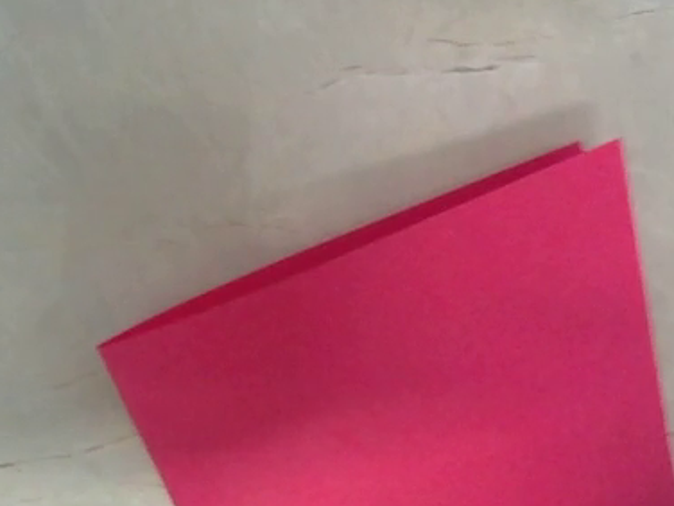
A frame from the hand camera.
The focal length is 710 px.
The depth of the pink paper near column 420, row 361 is 129 mm.
The camera is separated from the counter near column 113, row 74 by 113 mm.
The camera is separated from the surface at column 664, row 183 by 138 mm.
From the lens, the surface at column 662, row 33 is about 134 mm away.
Measured from the camera, the surface at column 511, row 115 is 129 mm away.
Between the surface at column 131, row 332 and the surface at column 621, row 469, the one more in the foreground is the surface at column 131, row 332.
The surface at column 355, row 390 is at a depth of 127 mm.
